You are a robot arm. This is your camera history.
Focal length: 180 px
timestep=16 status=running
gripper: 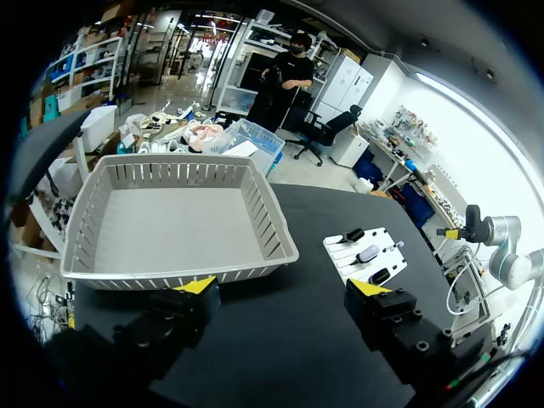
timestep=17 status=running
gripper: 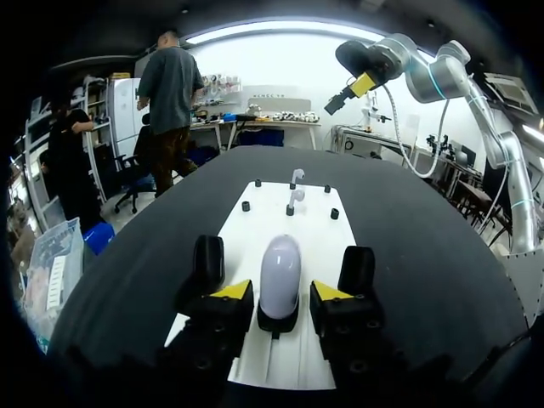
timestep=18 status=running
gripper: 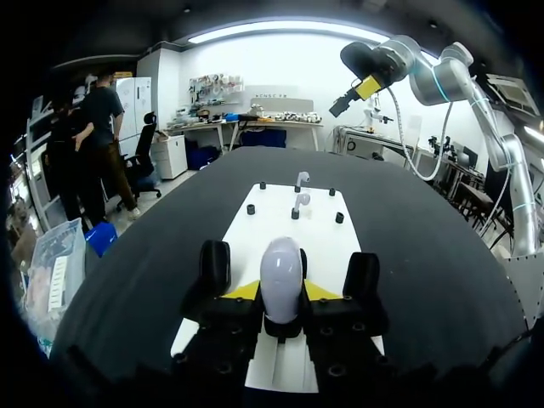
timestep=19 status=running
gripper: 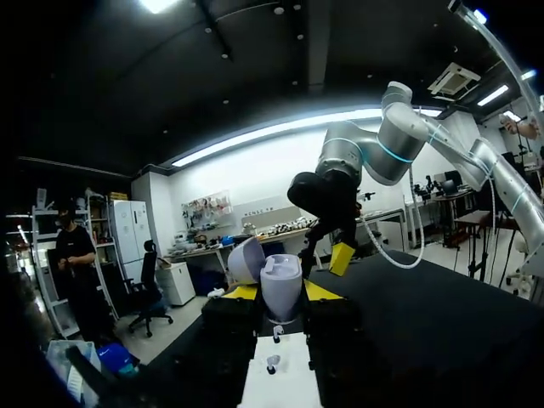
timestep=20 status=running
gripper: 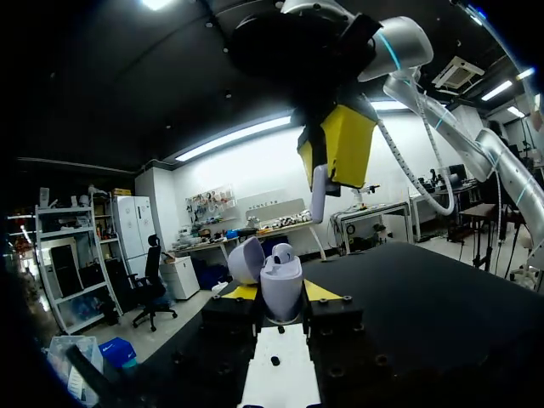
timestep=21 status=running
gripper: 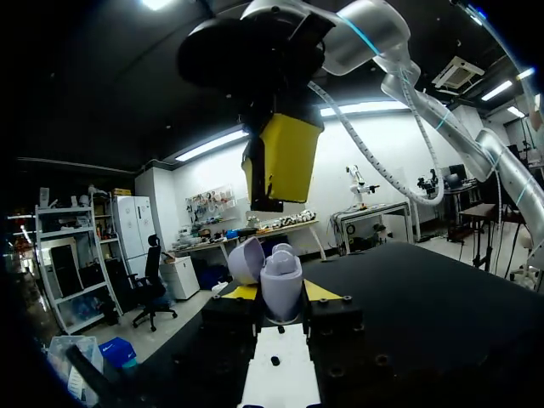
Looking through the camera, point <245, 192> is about 10.6 feet away.
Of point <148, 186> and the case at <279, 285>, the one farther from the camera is point <148, 186>.
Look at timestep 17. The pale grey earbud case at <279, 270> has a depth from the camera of 0.3 feet.
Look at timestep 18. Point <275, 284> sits 0.3 feet from the camera.
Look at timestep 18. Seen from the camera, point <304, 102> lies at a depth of 8.2 feet.
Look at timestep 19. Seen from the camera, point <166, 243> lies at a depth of 9.8 feet.
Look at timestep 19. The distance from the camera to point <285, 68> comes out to 7.3 feet.
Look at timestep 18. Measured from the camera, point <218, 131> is 7.9 feet away.
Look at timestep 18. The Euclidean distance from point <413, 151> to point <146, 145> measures 11.0 feet.
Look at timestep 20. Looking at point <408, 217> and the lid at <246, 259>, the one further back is point <408, 217>.
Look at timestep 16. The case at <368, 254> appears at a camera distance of 1.1 feet.
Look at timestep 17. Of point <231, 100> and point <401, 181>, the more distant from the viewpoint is point <231, 100>.
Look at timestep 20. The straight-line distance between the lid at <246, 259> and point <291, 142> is 10.9 feet.
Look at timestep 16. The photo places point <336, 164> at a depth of 9.7 feet.
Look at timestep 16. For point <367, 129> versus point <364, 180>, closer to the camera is point <364, 180>.
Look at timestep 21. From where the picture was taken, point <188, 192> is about 11.4 feet away.
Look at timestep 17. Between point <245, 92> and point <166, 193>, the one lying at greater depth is point <245, 92>.
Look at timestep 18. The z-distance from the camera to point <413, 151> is 6.0 feet.
